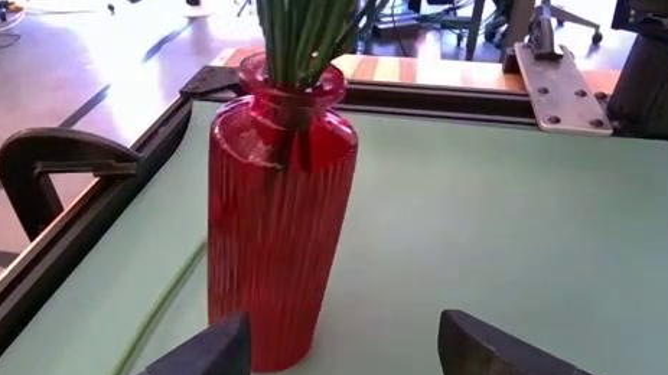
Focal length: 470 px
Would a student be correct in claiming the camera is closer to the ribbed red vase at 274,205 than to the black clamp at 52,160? yes
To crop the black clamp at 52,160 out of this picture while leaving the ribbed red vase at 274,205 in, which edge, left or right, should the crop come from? left
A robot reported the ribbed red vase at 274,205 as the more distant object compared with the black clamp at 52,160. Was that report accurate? no
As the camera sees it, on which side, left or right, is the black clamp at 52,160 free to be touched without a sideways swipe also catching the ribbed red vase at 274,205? left
